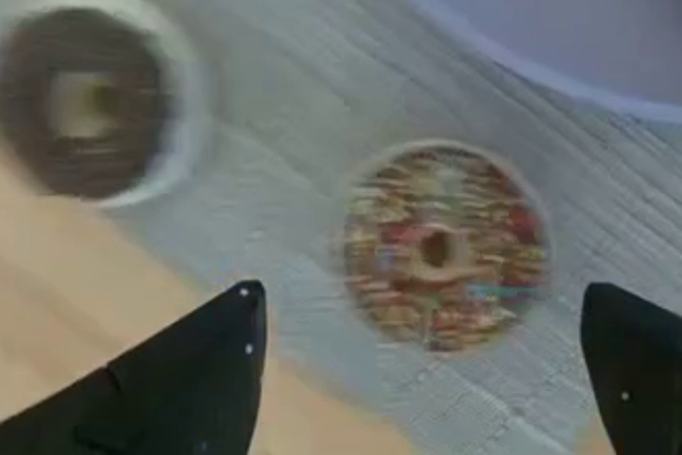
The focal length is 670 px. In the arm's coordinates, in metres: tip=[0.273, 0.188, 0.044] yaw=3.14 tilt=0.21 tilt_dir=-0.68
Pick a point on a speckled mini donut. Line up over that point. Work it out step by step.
Speckled mini donut: at (444, 250)
Spot straight below the gripper: (454, 244)
Error right in the image ≈ -0.002 m
Error up in the image ≈ -0.001 m
Image right, in the arm's axes = (cos(yaw), sin(yaw)) = (cos(3.14), sin(3.14)) = (-1.000, 0.002)
Image up, in the arm's axes = (-sin(yaw), cos(yaw)) = (-0.002, -1.000)
Move = error right × image right + error up × image up = -0.002 × (-1.000, 0.002) + (-0.001) × (-0.002, -1.000) = (0.002, 0.001) m
Target = tip + move = (0.273, 0.188) + (0.002, 0.001) = (0.275, 0.189) m
Length of the move = √(0.002² + 0.001²) = 0.002 m
Lined up before the move (within 0.02 m)? 0.002 < 0.02, so yes
